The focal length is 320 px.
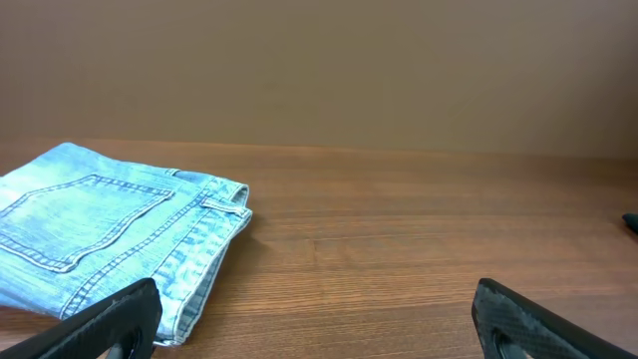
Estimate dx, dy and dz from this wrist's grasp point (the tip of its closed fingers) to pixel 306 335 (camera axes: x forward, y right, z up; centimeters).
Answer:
(18.3, -1.0, -10.0)

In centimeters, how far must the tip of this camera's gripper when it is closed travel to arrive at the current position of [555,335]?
5.7

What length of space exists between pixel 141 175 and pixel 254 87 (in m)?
0.260

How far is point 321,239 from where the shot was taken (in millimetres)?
391

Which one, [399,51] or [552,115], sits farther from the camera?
[552,115]

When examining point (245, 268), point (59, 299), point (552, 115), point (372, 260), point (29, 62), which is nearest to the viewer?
point (59, 299)

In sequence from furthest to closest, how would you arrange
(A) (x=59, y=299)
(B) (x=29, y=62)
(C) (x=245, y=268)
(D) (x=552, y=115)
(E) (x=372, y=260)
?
(D) (x=552, y=115), (B) (x=29, y=62), (E) (x=372, y=260), (C) (x=245, y=268), (A) (x=59, y=299)

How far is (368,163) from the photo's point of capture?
59.7 cm

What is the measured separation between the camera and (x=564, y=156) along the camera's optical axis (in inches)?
29.61

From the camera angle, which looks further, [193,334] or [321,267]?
[321,267]

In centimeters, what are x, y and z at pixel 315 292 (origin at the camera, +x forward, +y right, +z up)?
(32.0, -0.4, -11.1)

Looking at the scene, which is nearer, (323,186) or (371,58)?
(323,186)

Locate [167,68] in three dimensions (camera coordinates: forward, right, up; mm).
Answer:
(519, -244, 181)

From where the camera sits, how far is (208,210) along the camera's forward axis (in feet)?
1.072

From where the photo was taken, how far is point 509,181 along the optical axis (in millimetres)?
595

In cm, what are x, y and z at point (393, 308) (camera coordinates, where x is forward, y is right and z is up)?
(31.4, 7.2, -12.5)

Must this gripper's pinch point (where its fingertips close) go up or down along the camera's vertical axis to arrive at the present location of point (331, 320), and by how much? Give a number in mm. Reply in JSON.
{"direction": "down", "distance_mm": 94}

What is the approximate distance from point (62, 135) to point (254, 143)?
0.324 metres

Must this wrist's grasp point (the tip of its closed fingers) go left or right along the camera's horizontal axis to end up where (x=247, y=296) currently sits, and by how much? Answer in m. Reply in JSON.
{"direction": "left", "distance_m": 0.067}

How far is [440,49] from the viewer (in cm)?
56.9

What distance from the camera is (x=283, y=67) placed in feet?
1.787

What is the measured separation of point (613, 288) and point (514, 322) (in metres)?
0.433

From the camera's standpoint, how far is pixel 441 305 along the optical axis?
1.065ft

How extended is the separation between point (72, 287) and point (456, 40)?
2.057 ft

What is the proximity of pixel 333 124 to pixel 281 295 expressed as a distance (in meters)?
0.379

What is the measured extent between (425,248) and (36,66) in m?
0.626

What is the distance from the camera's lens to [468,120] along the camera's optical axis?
0.658 m
